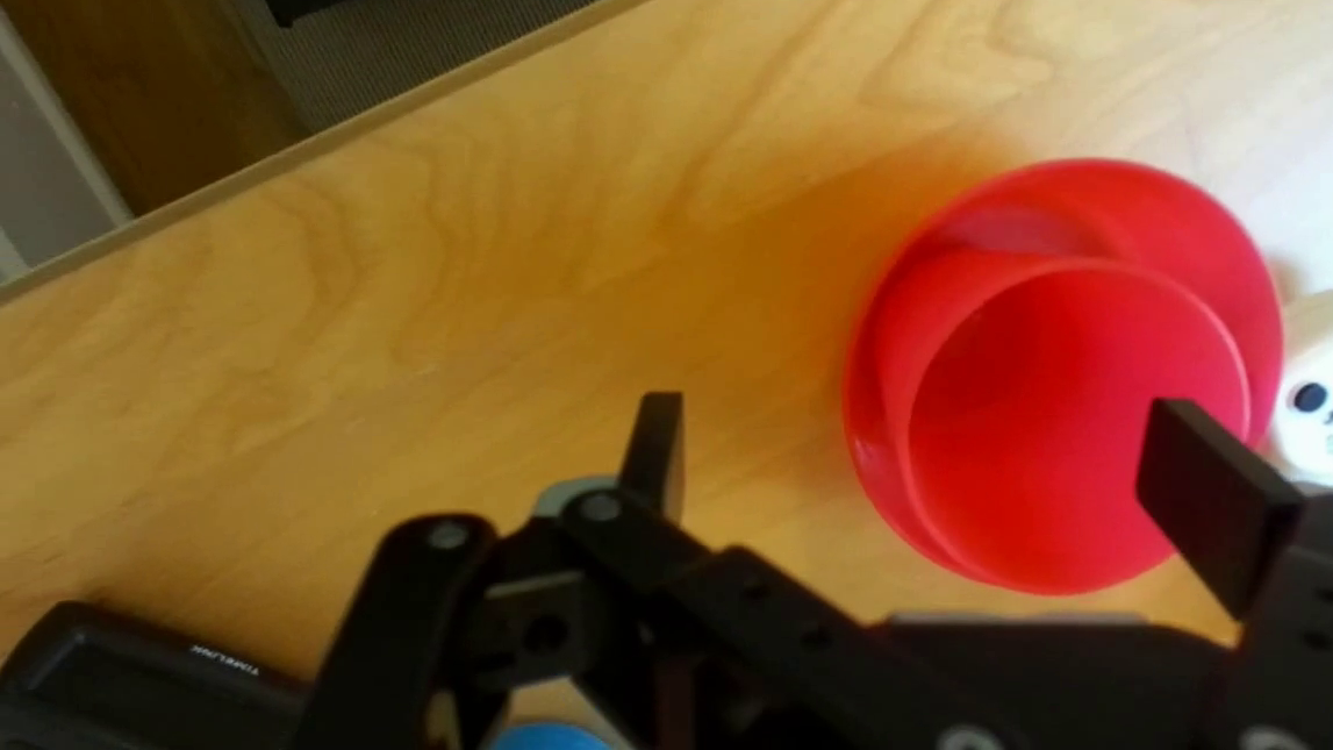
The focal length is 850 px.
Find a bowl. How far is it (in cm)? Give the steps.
Pixel: (1213, 249)
Endpoints: (914, 547), (1207, 195)
Apparent size = √((1207 - 914)² + (547 - 195)²) = 458 px
True size ≈ 11.4 cm
Distance from the camera = focal length · true size / apparent size = 850 · 11.4 / 458 = 21.2 cm
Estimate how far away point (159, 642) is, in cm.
26.3
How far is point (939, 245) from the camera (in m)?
0.228
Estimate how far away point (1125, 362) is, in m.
0.200
